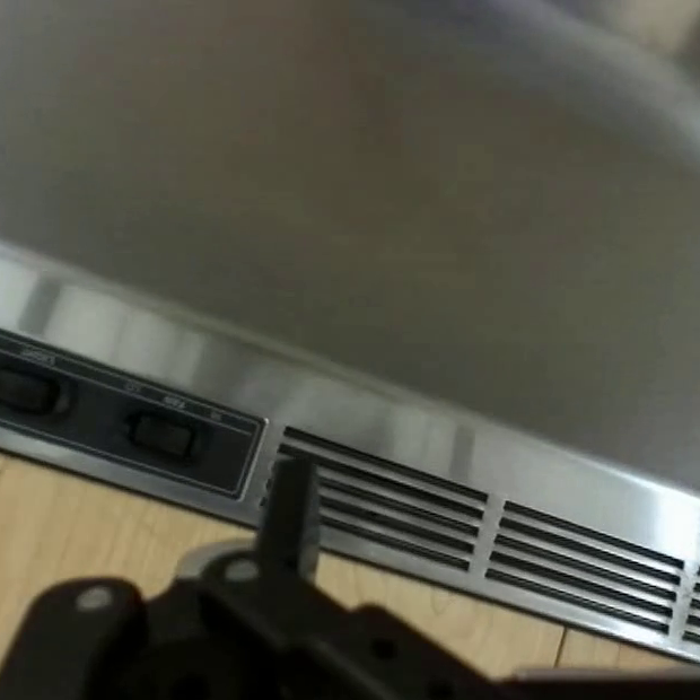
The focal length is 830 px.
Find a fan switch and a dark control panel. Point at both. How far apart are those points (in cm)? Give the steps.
Fan switch: at (160, 435), depth ≈ 28.5 cm
Dark control panel: at (101, 412), depth ≈ 28.4 cm
Gap across the image ≈ 2.2 cm
Depth gap = 28.5 − 28.4 = 0.1 cm
Straight-line distance = √(gap across the image² + depth gap²) = √(2.2² + 0.1²) = 2.2 cm
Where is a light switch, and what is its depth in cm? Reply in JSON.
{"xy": [23, 392], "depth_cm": 27.6}
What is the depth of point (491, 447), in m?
0.32
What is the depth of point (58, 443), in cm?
28.0
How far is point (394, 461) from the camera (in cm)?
31.0
